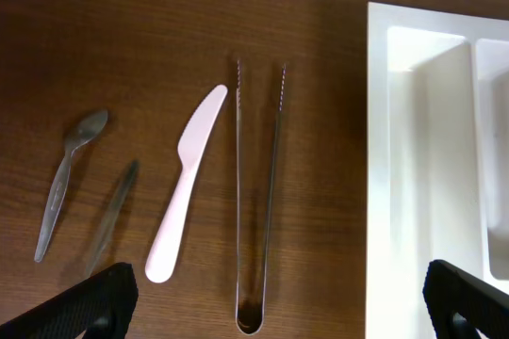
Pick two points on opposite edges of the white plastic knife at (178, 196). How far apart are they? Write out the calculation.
Physical span: about 16.4 cm
Edge pixels: (153, 282), (210, 92)
Apparent span = sqrt((210 - 153)^2 + (282 - 92)^2) = 198 px
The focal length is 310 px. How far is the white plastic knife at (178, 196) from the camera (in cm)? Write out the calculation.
Distance from the camera = focal length * physical span / apparent span = 310 * 16.4 / 198 = 25.7 cm
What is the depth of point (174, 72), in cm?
27.3
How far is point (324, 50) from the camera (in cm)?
29.4
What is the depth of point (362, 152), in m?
0.280
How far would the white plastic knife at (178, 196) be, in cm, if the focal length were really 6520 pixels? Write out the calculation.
Distance from the camera = focal length * physical span / apparent span = 6520 * 16.4 / 198 = 540.0 cm
